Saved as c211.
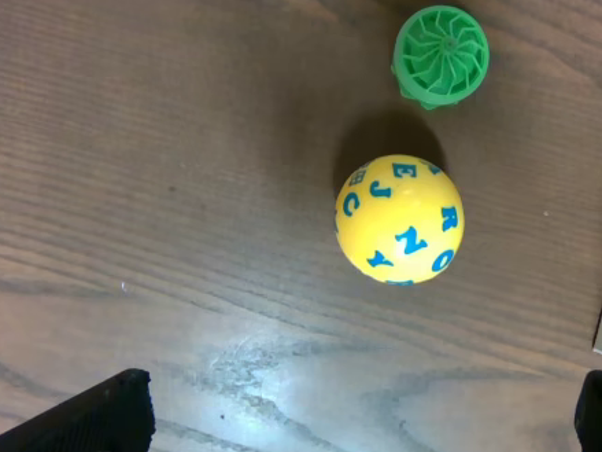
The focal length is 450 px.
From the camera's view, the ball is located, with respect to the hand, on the right.
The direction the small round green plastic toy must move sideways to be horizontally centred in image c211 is left.
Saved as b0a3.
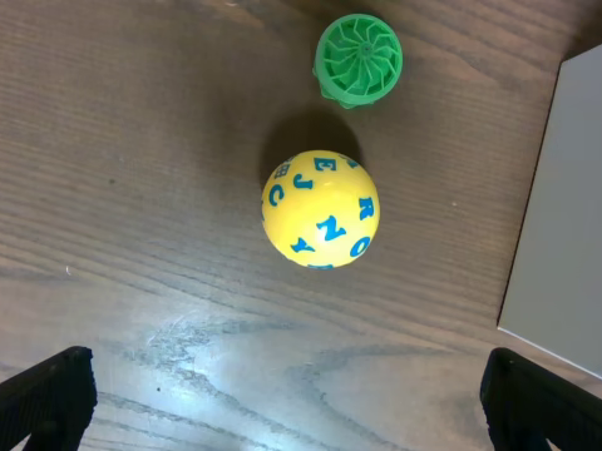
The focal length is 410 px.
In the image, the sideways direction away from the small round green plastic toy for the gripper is left.
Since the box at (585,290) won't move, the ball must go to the right in the image to meet it.
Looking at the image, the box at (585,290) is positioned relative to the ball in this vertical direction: down.
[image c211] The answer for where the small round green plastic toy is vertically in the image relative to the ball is up.
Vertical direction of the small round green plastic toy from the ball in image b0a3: up
